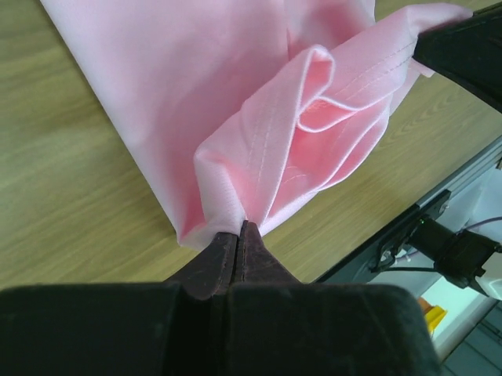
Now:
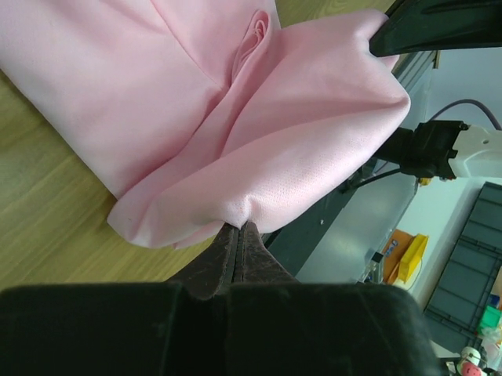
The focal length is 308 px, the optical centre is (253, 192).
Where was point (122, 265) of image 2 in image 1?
hidden
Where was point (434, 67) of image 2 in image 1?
[497, 168]
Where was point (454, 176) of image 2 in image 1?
[484, 292]
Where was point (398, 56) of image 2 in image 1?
moved
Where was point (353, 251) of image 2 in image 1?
hidden
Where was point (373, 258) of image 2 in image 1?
hidden
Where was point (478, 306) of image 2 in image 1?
out of view
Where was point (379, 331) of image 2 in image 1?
on the gripper
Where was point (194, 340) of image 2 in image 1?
on the gripper
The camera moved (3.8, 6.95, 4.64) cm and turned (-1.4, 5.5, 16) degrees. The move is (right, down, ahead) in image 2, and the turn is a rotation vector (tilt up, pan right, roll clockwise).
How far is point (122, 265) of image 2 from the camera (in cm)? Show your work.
Same point in image 1: hidden, so can't triangulate
Depth by eye ≈ 24.7 cm
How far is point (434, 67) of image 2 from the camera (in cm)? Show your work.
Same point in image 1: (497, 168)
Lens distortion: small
Without the rotation = (497, 168) rotated by (1.4, -5.5, -16) degrees = (438, 104)
Parallax in y = 104 − 67 = 37 px
Pixels from centre = 104 − 192 = -88 px
Depth = (focal length × move down − pixels from centre × move ahead) ÷ parallax = (308 × 6.95 − (-88) × 4.64) ÷ 37 = (2140.6 − (-408.32)) ÷ 37 = 2548.92 ÷ 37 = 68.9 cm
